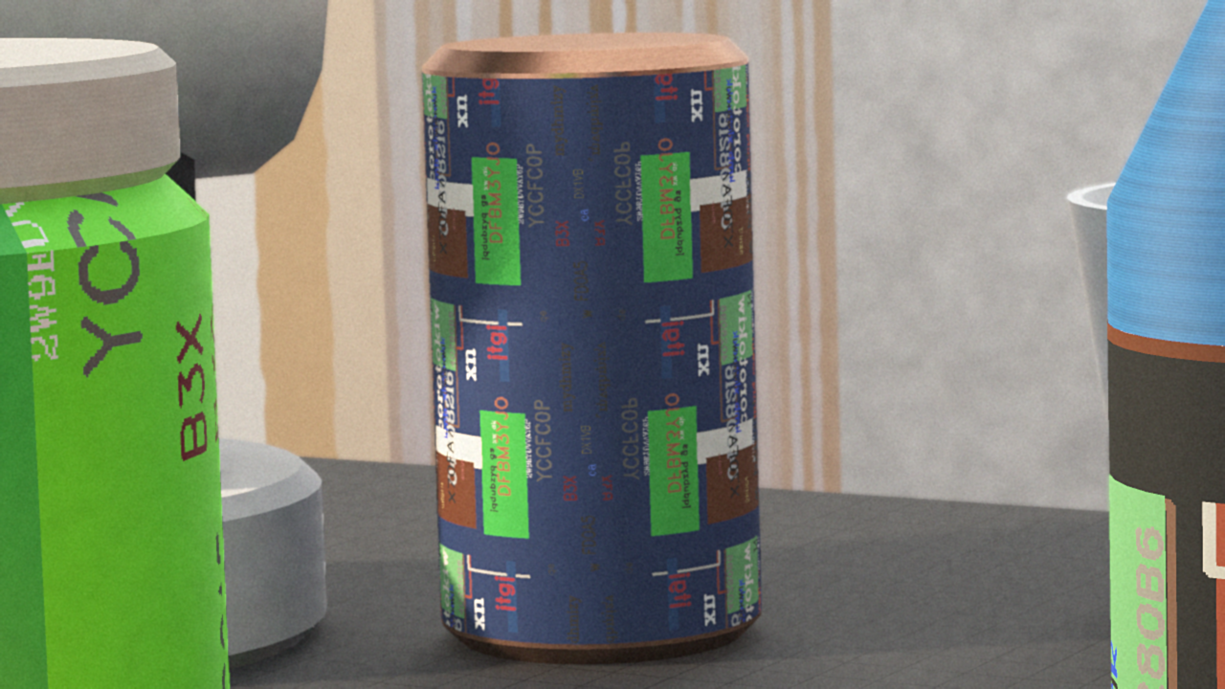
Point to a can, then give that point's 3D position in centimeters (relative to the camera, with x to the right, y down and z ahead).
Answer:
(593, 344), at (-0.4, 0.0, 77.7)

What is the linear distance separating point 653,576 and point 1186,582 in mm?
272

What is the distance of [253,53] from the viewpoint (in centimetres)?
79.8

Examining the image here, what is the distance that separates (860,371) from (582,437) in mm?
3308

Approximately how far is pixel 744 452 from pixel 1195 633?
282 millimetres

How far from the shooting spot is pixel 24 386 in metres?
0.43

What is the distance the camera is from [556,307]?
0.78 m

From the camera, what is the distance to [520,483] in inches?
30.89

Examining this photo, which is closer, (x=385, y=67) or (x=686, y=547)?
(x=686, y=547)

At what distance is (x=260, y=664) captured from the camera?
0.80m

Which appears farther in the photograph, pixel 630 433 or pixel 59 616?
pixel 630 433

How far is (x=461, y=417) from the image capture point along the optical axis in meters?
0.79

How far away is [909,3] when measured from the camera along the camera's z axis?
4024 mm

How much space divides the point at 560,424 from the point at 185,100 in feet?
0.33

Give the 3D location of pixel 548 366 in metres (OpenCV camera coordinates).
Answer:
(-0.012, 0.004, 0.779)

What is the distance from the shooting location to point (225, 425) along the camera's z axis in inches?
87.16

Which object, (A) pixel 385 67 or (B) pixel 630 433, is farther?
(A) pixel 385 67

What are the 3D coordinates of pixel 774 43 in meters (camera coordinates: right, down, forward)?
(0.103, -0.192, 2.534)
